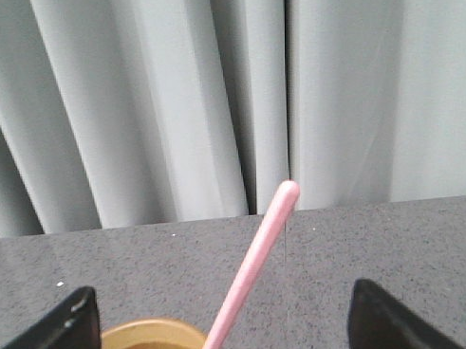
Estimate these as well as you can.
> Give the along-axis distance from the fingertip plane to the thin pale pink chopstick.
The forward offset of the thin pale pink chopstick from the gripper's fingertips along the approach axis is 7.1 cm.
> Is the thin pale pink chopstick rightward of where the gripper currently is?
Yes
